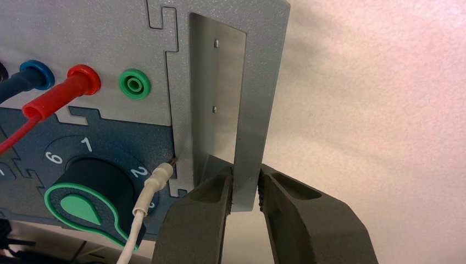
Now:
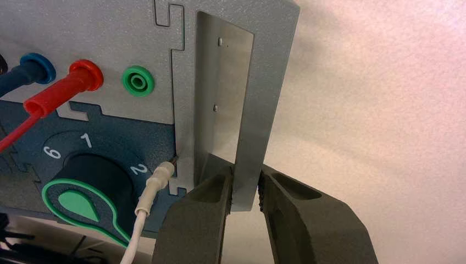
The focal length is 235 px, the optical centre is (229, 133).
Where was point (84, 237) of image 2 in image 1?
[85, 243]
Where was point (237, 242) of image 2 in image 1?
[237, 242]
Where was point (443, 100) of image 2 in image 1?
[438, 97]
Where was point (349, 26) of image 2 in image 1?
[343, 26]
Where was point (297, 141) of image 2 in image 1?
[294, 140]
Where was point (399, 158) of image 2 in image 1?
[396, 155]
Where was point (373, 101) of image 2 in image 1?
[369, 100]
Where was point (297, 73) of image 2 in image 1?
[293, 73]
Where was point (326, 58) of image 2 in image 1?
[321, 58]
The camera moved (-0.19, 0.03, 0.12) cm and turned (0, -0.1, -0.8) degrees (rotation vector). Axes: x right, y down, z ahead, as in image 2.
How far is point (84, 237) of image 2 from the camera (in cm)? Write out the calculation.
Same point in image 1: (85, 243)
Lens distortion: small
With the camera's turn undone = (85, 243) rotated by (0, 0.1, 0.8) degrees = (84, 241)
Shift in y = 241 - 237 = 4 px, too small to triangulate
Depth ≈ 38.7 cm
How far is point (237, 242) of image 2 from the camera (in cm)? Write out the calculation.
Same point in image 1: (237, 242)
Lens distortion: small
With the camera's turn undone = (237, 242) rotated by (0, 0.1, 0.8) degrees = (236, 242)
Shift in x = 236 - 237 = -1 px, too small to triangulate
Depth ≈ 32.8 cm
